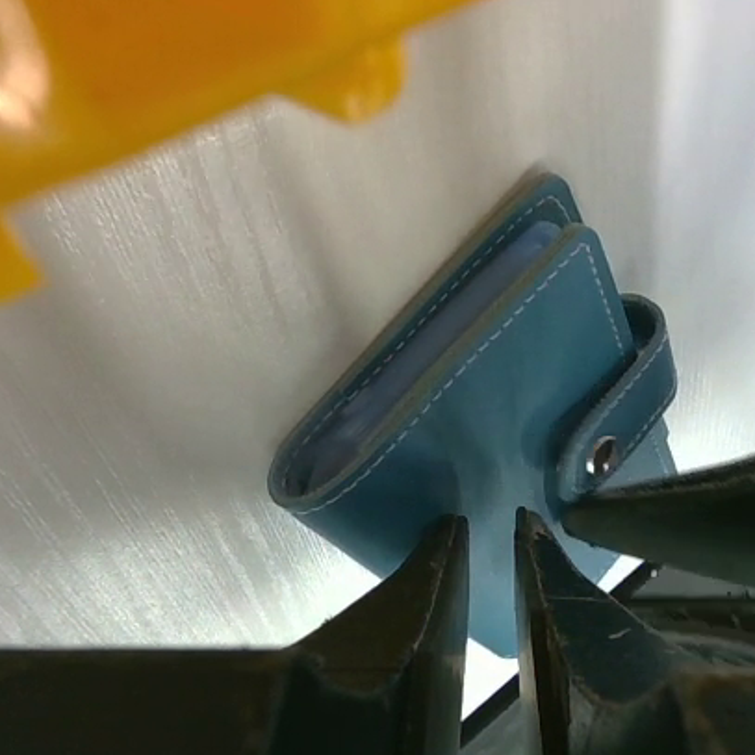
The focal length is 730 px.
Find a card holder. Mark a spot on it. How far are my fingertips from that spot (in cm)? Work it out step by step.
Where the fingertips would meet: at (489, 530), depth ≈ 14.9 cm
Card holder: at (518, 388), depth ≈ 13.9 cm
Ahead = object depth - fingertip depth = 13.9 - 14.9 = -1.0 cm
Right of the fingertips ≈ 0.6 cm
Down from the fingertips ≈ -2.8 cm
Straight-line distance = √(ahead² + right² + down²) = √((-1.0)² + 0.6² + (-2.8)²) = 3.0 cm
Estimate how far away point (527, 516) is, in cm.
14.0
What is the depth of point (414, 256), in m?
0.128
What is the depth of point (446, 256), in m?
0.133
